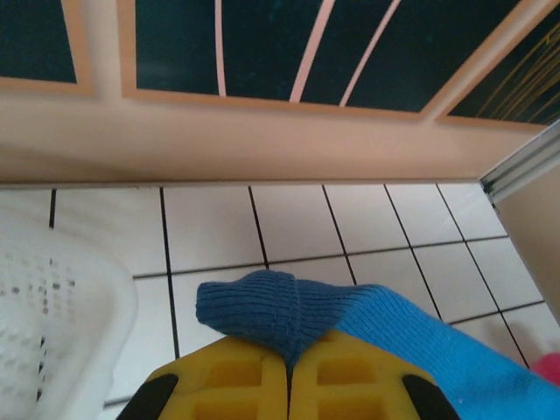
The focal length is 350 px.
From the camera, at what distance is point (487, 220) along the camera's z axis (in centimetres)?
52.7

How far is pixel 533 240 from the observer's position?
1.845 feet

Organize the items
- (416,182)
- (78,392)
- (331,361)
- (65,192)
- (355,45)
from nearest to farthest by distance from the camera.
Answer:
(331,361), (78,392), (355,45), (65,192), (416,182)

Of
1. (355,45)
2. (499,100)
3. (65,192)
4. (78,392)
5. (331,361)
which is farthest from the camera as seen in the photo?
(499,100)

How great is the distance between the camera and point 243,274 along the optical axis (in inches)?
13.93

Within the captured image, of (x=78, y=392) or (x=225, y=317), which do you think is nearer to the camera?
(x=225, y=317)

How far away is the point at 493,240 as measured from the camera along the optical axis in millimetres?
508

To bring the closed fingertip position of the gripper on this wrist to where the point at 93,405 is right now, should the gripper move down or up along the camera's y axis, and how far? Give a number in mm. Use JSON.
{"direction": "down", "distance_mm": 67}

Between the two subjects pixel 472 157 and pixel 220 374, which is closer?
pixel 220 374

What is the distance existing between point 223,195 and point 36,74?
0.660ft

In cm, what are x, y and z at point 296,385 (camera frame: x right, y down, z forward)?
(0.3, 3.1, 6.1)

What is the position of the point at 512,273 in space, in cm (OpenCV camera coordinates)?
(33.1, 8.7, 48.5)

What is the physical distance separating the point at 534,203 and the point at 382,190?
28.6cm

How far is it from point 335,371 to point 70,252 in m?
0.198

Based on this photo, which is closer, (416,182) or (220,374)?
(220,374)

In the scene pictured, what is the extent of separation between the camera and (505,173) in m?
0.580

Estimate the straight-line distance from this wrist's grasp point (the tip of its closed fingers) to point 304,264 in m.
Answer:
0.293

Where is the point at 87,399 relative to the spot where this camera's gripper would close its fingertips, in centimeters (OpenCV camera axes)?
(-10.1, 6.4, 8.5)

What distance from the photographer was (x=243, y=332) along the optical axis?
7.6 cm

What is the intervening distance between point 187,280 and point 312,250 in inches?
5.64

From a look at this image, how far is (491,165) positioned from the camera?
0.574 m

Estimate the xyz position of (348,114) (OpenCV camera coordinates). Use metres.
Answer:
(0.076, -0.105, 0.372)

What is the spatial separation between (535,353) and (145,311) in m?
0.462

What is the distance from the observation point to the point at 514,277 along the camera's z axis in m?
0.483

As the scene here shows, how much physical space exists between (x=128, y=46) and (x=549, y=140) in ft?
1.901

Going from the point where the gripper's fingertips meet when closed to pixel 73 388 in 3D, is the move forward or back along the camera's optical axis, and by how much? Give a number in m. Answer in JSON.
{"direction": "forward", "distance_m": 0.094}

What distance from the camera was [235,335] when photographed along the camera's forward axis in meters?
0.077
